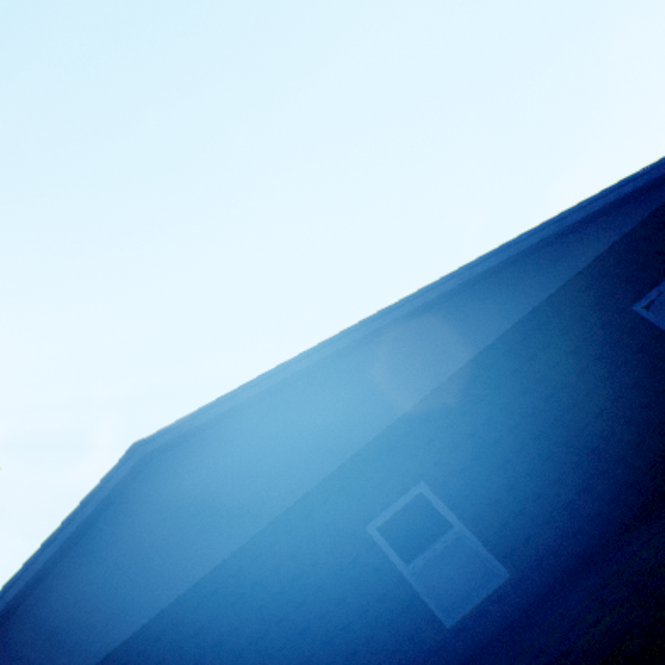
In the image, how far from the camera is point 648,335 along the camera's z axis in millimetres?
8258

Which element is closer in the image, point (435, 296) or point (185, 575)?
point (185, 575)

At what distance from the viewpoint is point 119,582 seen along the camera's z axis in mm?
7553

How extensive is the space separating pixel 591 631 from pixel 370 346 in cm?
494

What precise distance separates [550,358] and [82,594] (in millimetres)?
7830

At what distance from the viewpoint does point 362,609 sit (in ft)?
22.6

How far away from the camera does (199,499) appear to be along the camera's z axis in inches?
317

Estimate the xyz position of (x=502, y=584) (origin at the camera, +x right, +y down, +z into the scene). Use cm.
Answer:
(211, 320, 683)

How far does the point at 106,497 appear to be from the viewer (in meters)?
7.80

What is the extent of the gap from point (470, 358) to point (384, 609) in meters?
3.85

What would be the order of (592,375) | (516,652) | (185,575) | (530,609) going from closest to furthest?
(516,652), (530,609), (185,575), (592,375)

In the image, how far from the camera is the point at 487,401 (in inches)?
320

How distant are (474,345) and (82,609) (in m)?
7.17

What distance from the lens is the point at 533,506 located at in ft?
23.9

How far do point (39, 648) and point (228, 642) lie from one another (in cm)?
297

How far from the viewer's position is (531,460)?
759 cm

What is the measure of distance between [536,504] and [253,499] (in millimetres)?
3906

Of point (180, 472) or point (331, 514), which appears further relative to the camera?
point (180, 472)

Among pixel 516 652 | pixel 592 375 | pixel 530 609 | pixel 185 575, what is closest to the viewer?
pixel 516 652

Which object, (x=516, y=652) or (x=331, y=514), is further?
(x=331, y=514)

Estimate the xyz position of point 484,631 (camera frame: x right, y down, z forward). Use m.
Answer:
(1.84, 3.70, 6.58)

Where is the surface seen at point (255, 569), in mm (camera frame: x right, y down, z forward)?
(-1112, 3401, 7371)

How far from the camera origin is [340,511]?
25.0 feet
